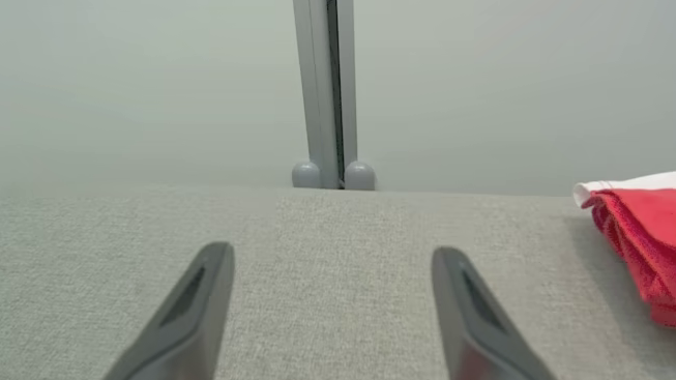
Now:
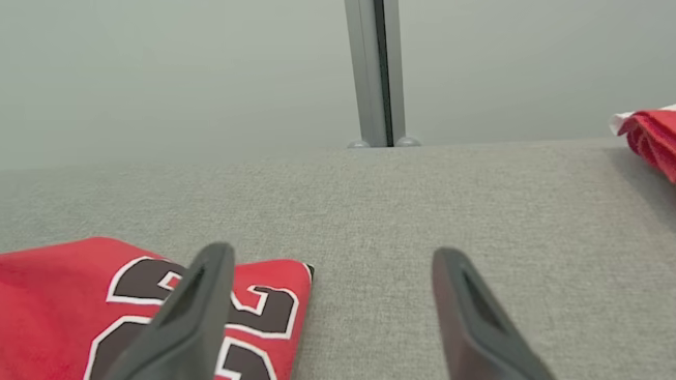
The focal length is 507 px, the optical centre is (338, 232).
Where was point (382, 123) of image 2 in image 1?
[332, 143]
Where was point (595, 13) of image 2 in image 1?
[568, 44]
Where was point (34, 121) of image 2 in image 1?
out of view
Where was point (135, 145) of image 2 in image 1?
[59, 148]
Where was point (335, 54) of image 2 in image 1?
[283, 65]
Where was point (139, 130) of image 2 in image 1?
[63, 132]
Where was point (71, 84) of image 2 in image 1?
out of view
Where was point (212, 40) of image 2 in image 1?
[145, 39]
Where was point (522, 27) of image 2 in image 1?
[488, 52]
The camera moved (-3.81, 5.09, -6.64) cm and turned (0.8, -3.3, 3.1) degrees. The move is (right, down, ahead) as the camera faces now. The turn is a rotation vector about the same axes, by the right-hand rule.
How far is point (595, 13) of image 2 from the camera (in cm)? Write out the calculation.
In image 1: (568, 44)
Lens distortion: small
Corrected for the turn = (568, 44) rotated by (-0.8, 3.3, -3.1) degrees = (592, 34)
Disparity in y = 34 - 13 = 21 px
Pixels from centre = 34 - 232 = -198 px
Depth = (focal length × move down - pixels from centre × move ahead) / disparity = (507 × 5.09 - (-198) × (-6.64)) / 21 = (2580.63 - 1314.72) / 21 = 1265.91 / 21 = 60.3 cm
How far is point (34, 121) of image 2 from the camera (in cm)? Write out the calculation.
In image 1: out of view, so can't triangulate
Depth by eye ≈ 83.8 cm
